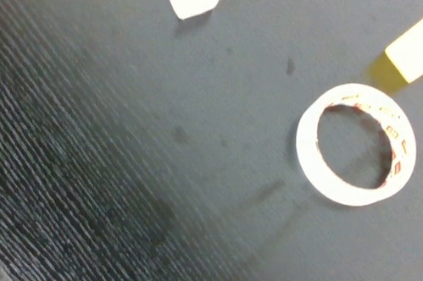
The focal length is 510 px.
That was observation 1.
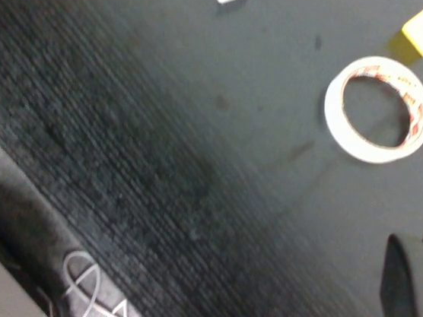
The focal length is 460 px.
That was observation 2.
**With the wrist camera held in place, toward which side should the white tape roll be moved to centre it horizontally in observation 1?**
left

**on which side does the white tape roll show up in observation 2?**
right

